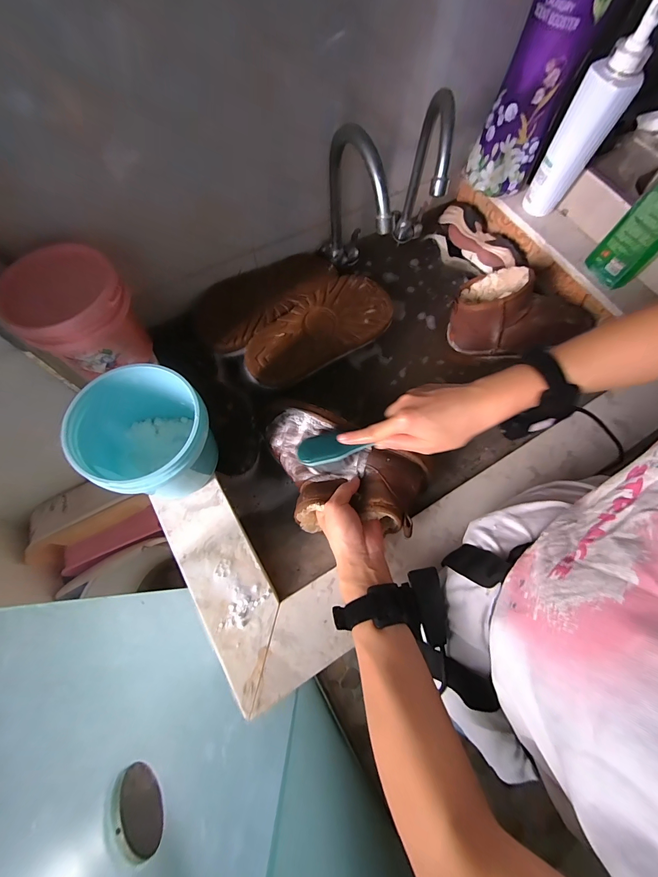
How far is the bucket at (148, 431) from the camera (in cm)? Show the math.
Edges: (59, 437), (214, 437)
Physical size ≈ 16.3 cm
Size in pixels = 214 − 59 = 155 px
Focal length ≈ 350 px
Depth = focal length × physical size ÷ size in pixels = 350 × 16.3 ÷ 155 = 36.8 cm
